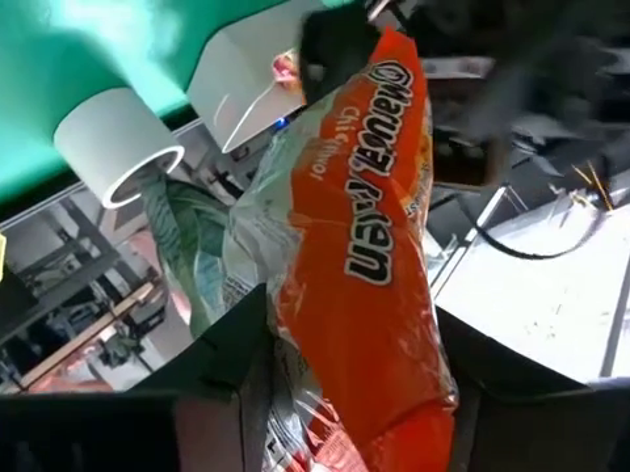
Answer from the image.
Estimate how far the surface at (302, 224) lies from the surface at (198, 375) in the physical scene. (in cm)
Roughly 4.0 cm.
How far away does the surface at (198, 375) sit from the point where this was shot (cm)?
The camera is 6.3 cm from the surface at (198, 375).
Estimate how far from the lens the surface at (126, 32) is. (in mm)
I'd say 335 mm.
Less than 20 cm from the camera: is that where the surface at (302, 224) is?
Yes.
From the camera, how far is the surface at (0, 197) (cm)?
40.4 cm or so.
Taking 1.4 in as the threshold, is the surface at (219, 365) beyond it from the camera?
Yes.
